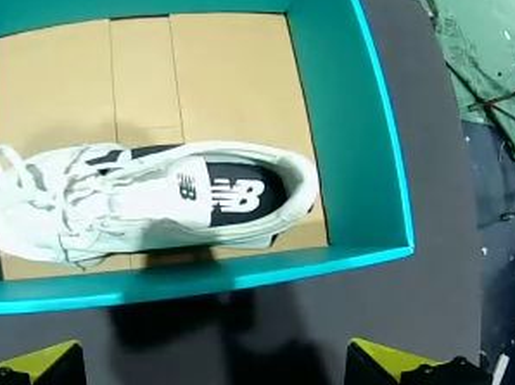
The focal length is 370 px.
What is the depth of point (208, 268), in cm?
28.5
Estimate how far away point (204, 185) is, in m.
0.27
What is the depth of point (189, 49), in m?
0.37
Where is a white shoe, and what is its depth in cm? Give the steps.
Location: (147, 201)
Opposite edges: (147, 151), (149, 252)
Span in the image = sqrt((149 - 147)^2 + (252 - 151)^2) = 101 px
Physical span ≈ 7.5 cm
Distance from the camera = focal length * physical span / span in the image = 370 * 7.5 / 101 = 27.5 cm
